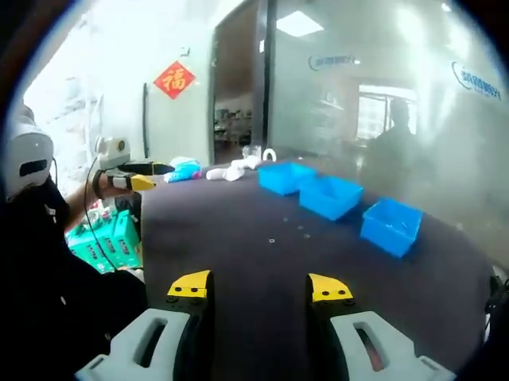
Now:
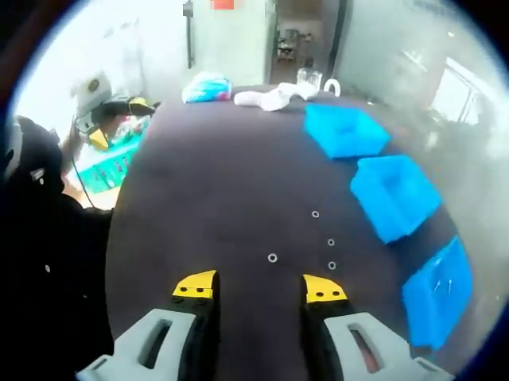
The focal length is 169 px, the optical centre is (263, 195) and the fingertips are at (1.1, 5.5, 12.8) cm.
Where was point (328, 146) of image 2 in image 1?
[278, 188]
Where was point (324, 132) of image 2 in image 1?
[274, 181]
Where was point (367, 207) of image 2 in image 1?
[315, 209]
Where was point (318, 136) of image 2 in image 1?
[270, 185]
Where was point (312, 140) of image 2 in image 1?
[267, 190]
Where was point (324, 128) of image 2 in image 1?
[273, 178]
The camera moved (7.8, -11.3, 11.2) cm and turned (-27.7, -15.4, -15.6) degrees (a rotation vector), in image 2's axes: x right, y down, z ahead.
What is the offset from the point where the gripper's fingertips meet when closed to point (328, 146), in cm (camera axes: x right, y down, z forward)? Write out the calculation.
Match in image 1: (278, 188)
Lens distortion: too large to triangulate
Depth by eye ≈ 27.4 cm
Right of the camera ≈ 11.3 cm
Down from the camera ≈ -8.7 cm
From the fingertips = (right, down, depth) - fingertips = (11.3, -8.7, 27.4) - (1.1, 5.5, 12.8) = (10.2, -14.2, 14.6) cm
Between the fingers? no
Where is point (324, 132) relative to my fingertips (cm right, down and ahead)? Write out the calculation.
Match in image 1: (274, 181)
Lens distortion: too large to triangulate
Depth by eye ≈ 27.1 cm
Right of the camera ≈ 10.8 cm
Down from the camera ≈ -11.3 cm
From the fingertips = (right, down, depth) - fingertips = (10.8, -11.3, 27.1) - (1.1, 5.5, 12.8) = (9.7, -16.8, 14.3) cm
Between the fingers? no
